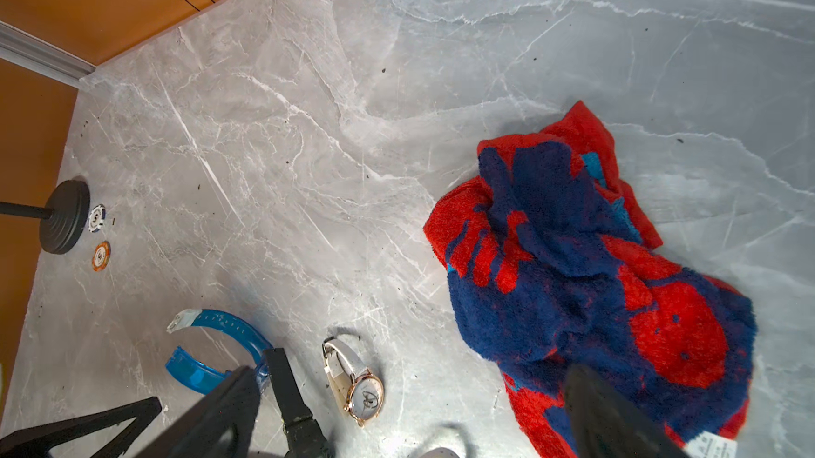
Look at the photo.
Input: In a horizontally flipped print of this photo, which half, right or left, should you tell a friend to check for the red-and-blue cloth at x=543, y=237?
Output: left
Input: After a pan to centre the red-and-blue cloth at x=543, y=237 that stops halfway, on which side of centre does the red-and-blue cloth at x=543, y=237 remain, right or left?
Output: right
